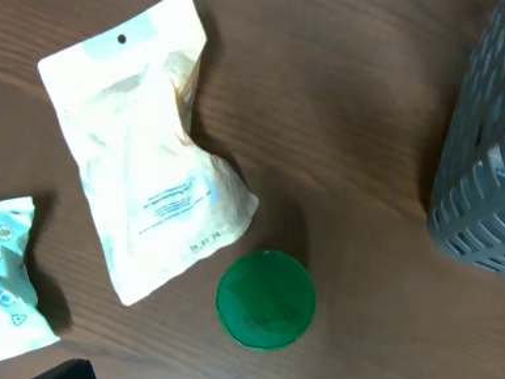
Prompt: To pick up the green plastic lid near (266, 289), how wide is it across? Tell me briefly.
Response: The green plastic lid near (266, 289) is roughly 62 mm across.

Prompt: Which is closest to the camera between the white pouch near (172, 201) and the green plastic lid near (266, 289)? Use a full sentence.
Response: Checking the white pouch near (172, 201) against the green plastic lid near (266, 289), the one with less depth is the green plastic lid.

